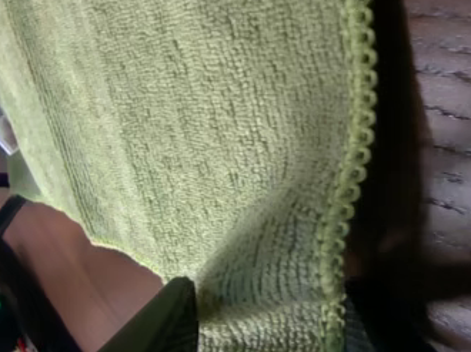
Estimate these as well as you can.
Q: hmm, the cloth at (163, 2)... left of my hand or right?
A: For alignment with the cloth at (163, 2), the direction of travel is left.
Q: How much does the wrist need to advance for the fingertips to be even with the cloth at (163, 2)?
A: The cloth at (163, 2) lies ahead of the gripper tips, along the gripper axis, by 0.036 m.
